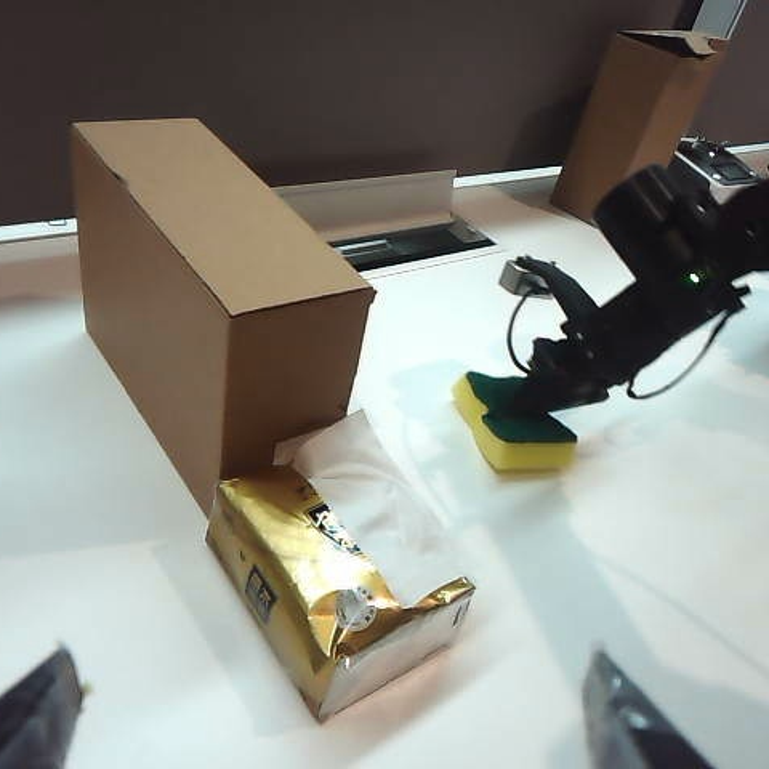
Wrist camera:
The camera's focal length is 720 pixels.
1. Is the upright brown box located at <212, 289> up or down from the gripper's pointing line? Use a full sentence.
In the gripper frame, the vertical direction toward the upright brown box located at <212, 289> is down.
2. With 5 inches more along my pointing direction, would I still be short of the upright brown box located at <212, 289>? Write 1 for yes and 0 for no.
1
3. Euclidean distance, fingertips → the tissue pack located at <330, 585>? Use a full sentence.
Measured at the fingertips, my distance to the tissue pack located at <330, 585> is 30 centimeters.
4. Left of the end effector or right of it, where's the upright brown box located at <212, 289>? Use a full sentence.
With respect to the fingers, the upright brown box located at <212, 289> is located on the left.
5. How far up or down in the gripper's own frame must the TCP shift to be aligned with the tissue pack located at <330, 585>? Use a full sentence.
In the tool frame, the vertical correction needed to align with the tissue pack located at <330, 585> is 20 centimeters down.
